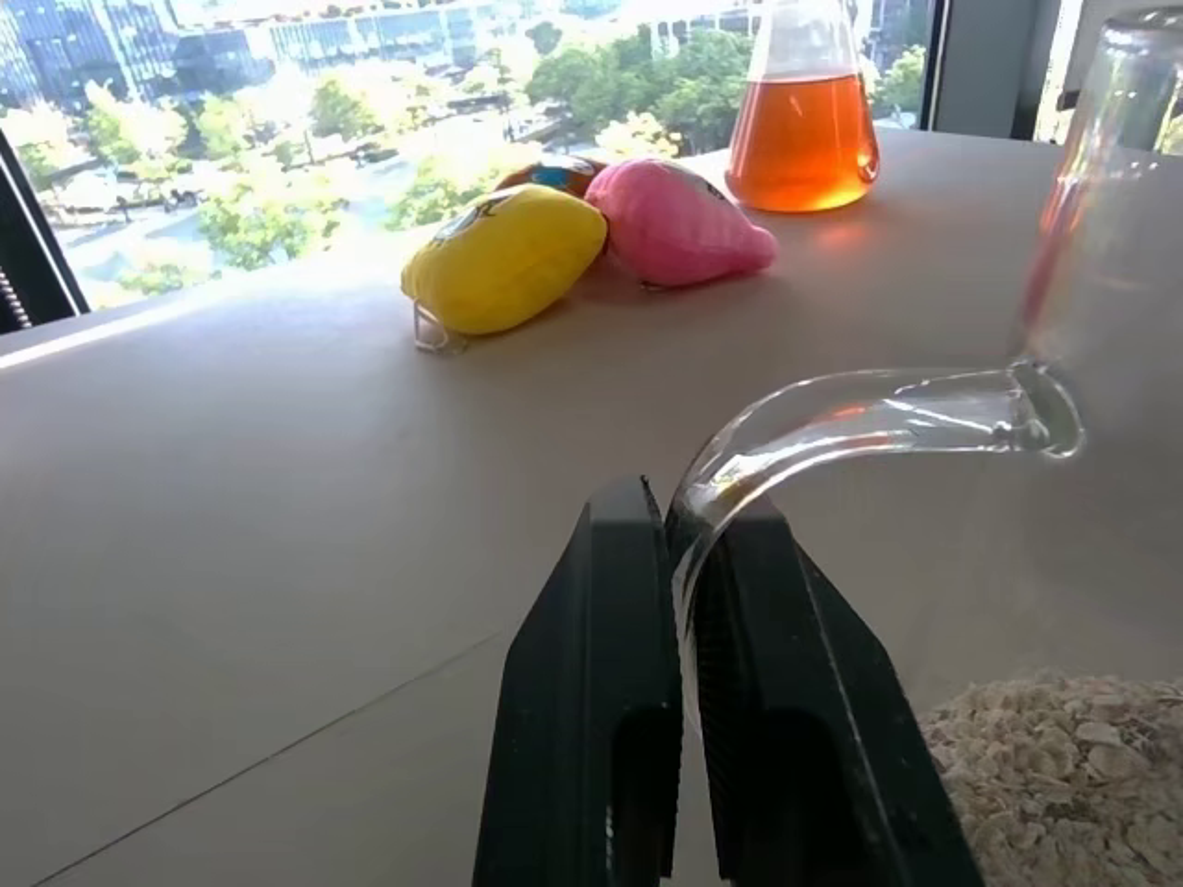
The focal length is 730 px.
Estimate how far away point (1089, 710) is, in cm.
12.7
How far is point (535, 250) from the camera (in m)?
0.34
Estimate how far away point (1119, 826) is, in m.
0.11
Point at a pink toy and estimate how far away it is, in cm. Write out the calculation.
Pixel: (675, 231)
Edge pixels: (603, 172), (727, 274)
Size in the image = sqrt((727 - 603)^2 + (274 - 172)^2) = 161 px
Real size ≈ 8.4 cm
Depth = focal length * real size / size in the image = 730 * 8.4 / 161 = 38.1 cm
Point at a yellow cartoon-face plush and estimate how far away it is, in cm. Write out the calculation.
Pixel: (500, 263)
Edge pixels: (440, 322), (568, 194)
Size in the image = sqrt((568 - 440)^2 + (322 - 194)^2) = 181 px
Real size ≈ 8.6 cm
Depth = focal length * real size / size in the image = 730 * 8.6 / 181 = 34.7 cm
